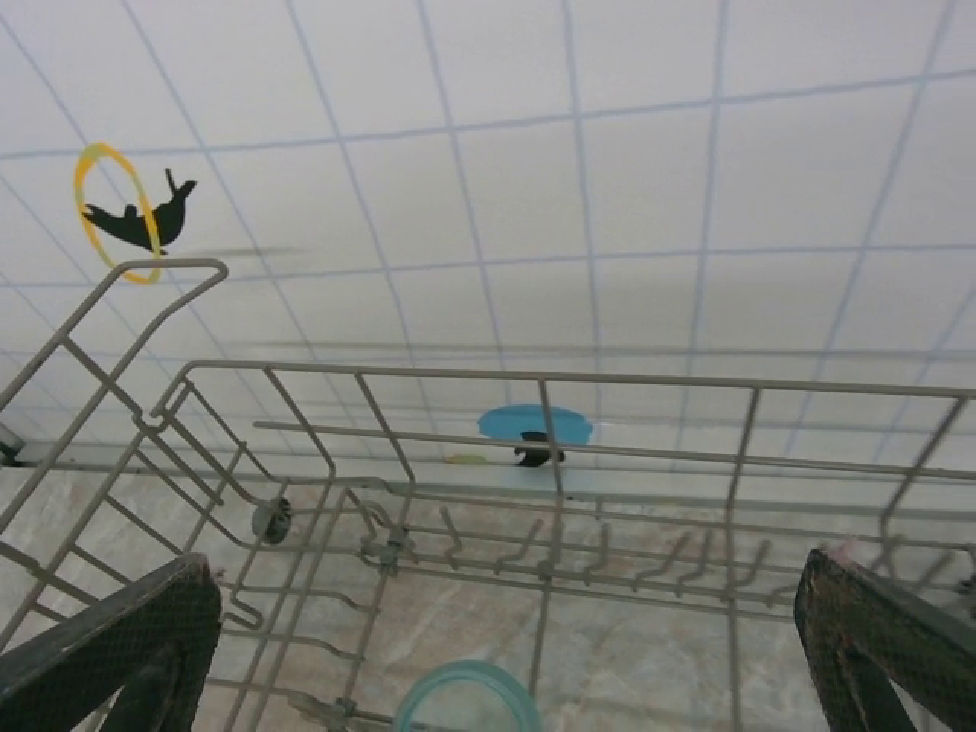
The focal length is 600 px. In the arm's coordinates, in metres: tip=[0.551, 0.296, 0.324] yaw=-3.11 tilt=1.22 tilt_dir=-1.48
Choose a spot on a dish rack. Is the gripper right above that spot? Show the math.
Dish rack: pixel (462, 540)
Where the gripper would land: below the picture
Error right in the picture ≈ -0.086 m
Error up in the picture ≈ 0.173 m
Picture right, in the arm's axes = (cos(yaw), sin(yaw)) = (cos(-3.11), sin(-3.11)) = (-1.000, -0.032)
Picture up, in the arm's axes = (-sin(yaw), cos(yaw)) = (0.032, -1.000)
Move = error right · picture right + error up · picture up = -0.086 · (-1.000, -0.032) + 0.173 · (0.032, -1.000) = (0.092, -0.170) m
New position = tip + move = (0.551, 0.296) + (0.092, -0.170) = (0.643, 0.126) m
Length of the move = √(0.092² + (-0.170)²) = 0.193 m
Lined up (within 0.02 m)? 0.193 ≥ 0.02, so no
